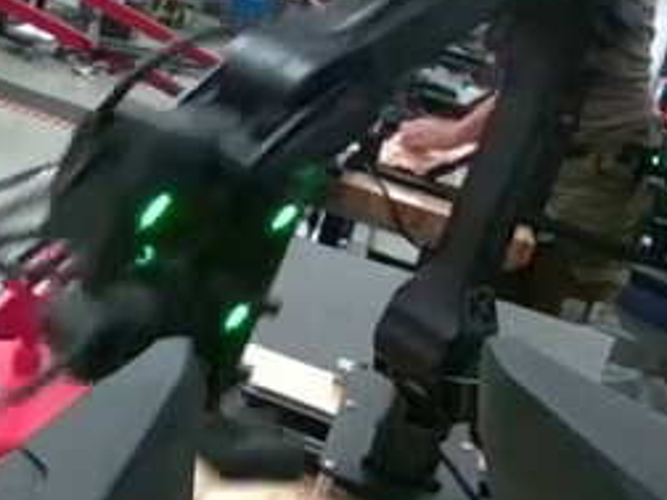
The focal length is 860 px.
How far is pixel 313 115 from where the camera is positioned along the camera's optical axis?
16.11 inches

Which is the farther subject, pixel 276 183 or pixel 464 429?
pixel 464 429

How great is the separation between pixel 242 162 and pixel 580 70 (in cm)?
29.0

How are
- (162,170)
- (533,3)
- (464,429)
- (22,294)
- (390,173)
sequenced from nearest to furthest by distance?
(162,170), (533,3), (22,294), (464,429), (390,173)

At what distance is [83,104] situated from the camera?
5348 mm

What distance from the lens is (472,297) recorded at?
24.85 inches

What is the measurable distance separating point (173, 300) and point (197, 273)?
1.7cm

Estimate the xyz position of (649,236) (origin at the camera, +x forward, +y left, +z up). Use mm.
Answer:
(1867, -664, 29)

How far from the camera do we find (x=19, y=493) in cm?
6.4

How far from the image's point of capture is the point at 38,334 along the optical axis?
62.9 cm

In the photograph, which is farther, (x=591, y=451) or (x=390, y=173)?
(x=390, y=173)

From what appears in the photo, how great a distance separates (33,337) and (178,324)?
271mm

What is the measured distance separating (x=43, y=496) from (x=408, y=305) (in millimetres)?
587

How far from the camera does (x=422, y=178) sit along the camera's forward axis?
1.868 meters

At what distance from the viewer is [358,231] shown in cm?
200.5

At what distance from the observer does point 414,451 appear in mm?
672

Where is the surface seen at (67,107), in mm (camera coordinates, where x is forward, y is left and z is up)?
(5207, 1660, 890)

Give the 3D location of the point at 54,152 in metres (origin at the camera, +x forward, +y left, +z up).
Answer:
(4.379, 1.465, 0.513)

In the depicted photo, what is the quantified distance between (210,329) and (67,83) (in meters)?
5.703

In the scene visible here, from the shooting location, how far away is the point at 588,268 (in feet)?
6.189

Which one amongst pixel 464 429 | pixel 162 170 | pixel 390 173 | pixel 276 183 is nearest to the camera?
pixel 162 170

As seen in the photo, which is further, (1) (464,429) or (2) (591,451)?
(1) (464,429)

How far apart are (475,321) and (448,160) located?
4.467ft
